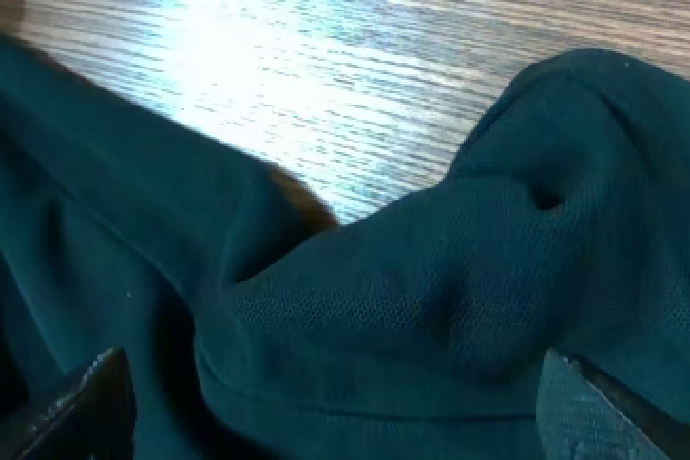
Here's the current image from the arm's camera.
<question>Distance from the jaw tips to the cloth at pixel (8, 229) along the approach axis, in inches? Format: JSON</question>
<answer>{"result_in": 4.0}</answer>
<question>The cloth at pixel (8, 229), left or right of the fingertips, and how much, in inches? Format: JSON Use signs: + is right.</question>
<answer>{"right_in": -4.5}</answer>
